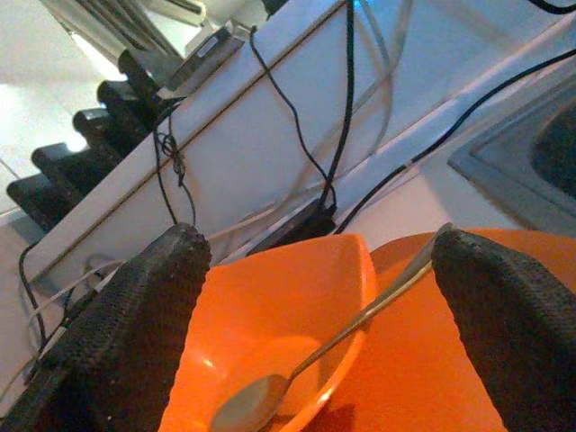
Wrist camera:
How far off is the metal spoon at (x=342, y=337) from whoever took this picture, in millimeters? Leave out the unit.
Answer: 167
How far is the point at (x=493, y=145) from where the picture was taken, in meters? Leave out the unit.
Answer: 0.34
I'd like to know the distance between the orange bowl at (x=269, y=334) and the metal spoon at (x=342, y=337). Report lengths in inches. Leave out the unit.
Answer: 5
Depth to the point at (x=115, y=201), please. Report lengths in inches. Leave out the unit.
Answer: 21
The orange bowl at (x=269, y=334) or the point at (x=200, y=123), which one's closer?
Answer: orange bowl at (x=269, y=334)
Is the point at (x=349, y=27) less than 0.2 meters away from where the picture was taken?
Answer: No
